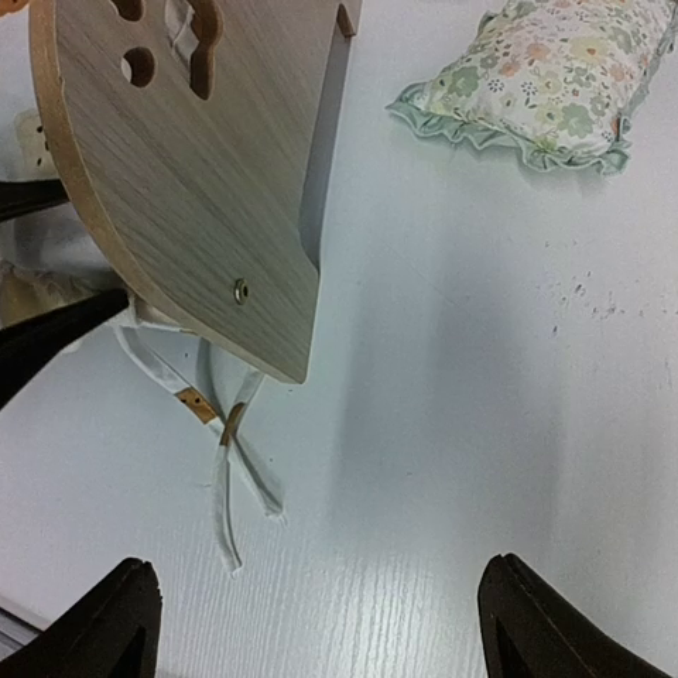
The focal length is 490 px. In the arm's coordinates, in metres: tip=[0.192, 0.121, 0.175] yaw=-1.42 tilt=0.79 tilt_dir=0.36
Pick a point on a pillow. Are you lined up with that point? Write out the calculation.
Pillow: pixel (545, 71)
Where the gripper would land if lowered vertically: (388, 523)
Error right in the picture: about 0.125 m
Error up in the picture: about 0.259 m
Picture right, in the arm's axes = (cos(yaw), sin(yaw)) = (cos(-1.42), sin(-1.42)) = (0.150, -0.989)
Picture up, in the arm's axes = (-sin(yaw), cos(yaw)) = (0.989, 0.150)
Move = error right * picture right + error up * picture up = 0.125 * (0.150, -0.989) + 0.259 * (0.989, 0.150) = (0.275, -0.085) m
New position = tip + move = (0.192, 0.121) + (0.275, -0.085) = (0.467, 0.036) m
Distance to move = sqrt(0.275^2 + (-0.085)^2) = 0.288 m
Lined up (within 0.02 m)? 0.288 >= 0.02, so no
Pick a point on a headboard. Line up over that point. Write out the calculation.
Headboard: pixel (185, 184)
Where the gripper would land if lowered vertically: (388, 523)
Error right in the picture: about -0.057 m
Error up in the picture: about 0.130 m
Picture right, in the arm's axes = (cos(yaw), sin(yaw)) = (cos(-1.42), sin(-1.42)) = (0.150, -0.989)
Picture up, in the arm's axes = (-sin(yaw), cos(yaw)) = (0.989, 0.150)
Move = error right * picture right + error up * picture up = -0.057 * (0.150, -0.989) + 0.130 * (0.989, 0.150) = (0.120, 0.076) m
New position = tip + move = (0.192, 0.121) + (0.120, 0.076) = (0.312, 0.197) m
Distance to move = sqrt(0.120^2 + 0.076^2) = 0.142 m
Lined up to begin with (within 0.02 m)? 0.142 >= 0.02, so no
